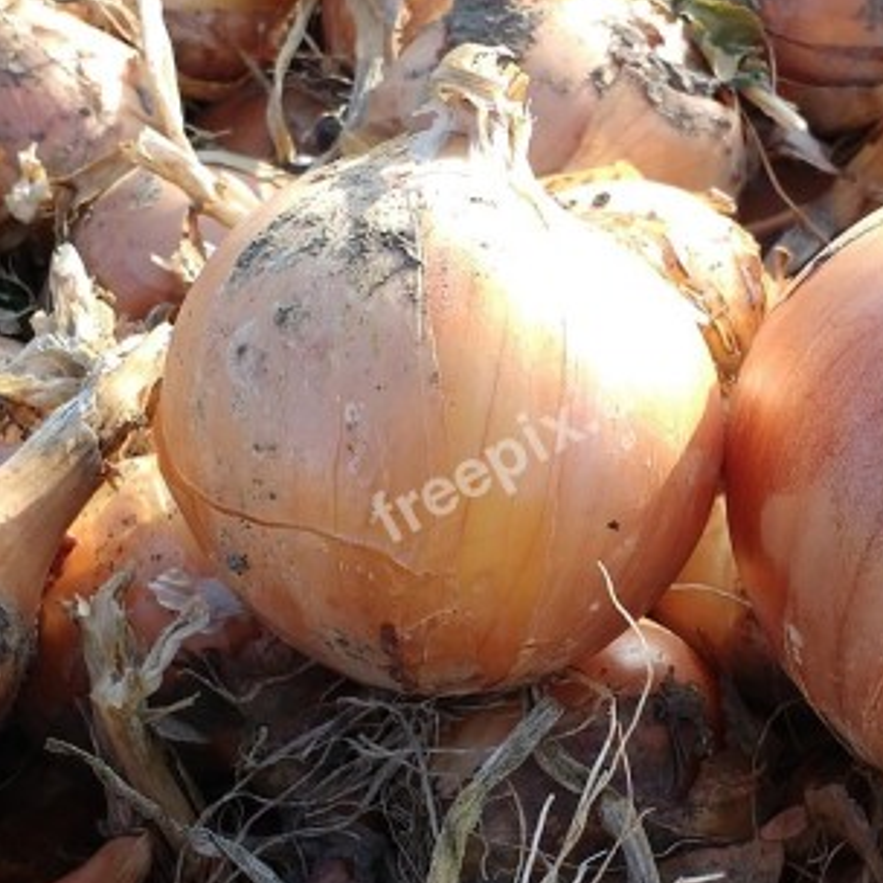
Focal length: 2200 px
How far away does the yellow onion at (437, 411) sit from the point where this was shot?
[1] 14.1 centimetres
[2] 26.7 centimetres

[2]

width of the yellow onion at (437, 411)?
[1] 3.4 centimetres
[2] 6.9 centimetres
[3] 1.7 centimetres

[2]

